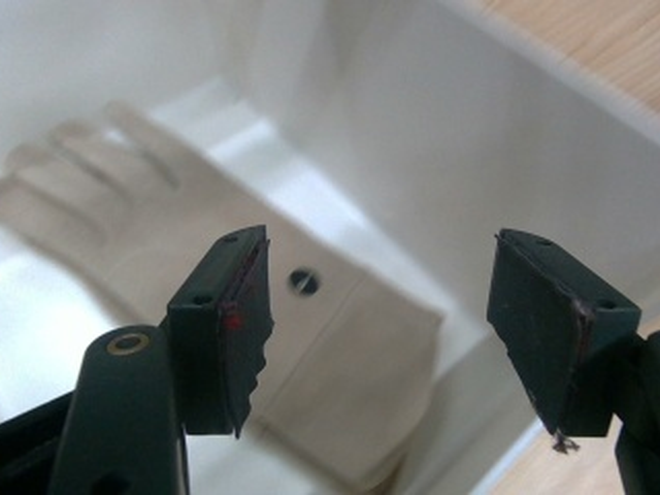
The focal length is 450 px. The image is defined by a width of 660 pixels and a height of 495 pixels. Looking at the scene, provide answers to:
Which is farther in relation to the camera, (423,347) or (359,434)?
(423,347)

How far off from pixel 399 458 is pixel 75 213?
191mm

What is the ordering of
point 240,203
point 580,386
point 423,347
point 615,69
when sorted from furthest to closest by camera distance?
point 615,69 > point 240,203 > point 423,347 > point 580,386

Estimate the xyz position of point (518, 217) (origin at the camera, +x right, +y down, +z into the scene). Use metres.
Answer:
(0.083, -0.013, 0.195)

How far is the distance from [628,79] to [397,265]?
241 mm

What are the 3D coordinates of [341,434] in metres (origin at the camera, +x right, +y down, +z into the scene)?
(0.005, 0.079, 0.190)

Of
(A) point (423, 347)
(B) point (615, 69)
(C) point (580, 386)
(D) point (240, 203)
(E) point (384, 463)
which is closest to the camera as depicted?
(C) point (580, 386)

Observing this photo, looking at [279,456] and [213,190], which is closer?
[279,456]

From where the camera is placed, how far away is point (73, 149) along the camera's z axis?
240mm

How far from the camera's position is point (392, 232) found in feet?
0.83

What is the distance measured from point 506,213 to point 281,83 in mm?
153

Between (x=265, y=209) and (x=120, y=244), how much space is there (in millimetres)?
71

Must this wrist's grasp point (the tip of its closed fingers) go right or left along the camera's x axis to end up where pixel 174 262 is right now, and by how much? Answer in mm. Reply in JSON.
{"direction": "left", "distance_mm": 85}

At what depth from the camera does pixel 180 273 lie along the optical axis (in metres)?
0.21

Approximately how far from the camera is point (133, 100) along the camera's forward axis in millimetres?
288

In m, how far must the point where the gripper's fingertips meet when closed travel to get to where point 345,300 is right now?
0.11

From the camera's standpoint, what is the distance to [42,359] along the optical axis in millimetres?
220

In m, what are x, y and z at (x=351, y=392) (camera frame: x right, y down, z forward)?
(0.010, 0.064, 0.198)

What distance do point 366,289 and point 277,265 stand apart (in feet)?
0.15

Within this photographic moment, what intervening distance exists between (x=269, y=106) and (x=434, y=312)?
0.17 metres

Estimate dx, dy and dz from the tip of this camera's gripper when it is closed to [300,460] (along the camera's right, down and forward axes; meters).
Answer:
(-0.025, 0.084, 0.078)

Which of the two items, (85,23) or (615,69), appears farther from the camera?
(615,69)

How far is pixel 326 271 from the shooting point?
226mm

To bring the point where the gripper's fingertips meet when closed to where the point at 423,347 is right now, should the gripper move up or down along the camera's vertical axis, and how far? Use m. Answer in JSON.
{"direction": "down", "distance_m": 0.040}

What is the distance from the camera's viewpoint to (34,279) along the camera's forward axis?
0.24m

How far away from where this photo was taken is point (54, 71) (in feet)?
0.82

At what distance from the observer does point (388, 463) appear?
186 mm
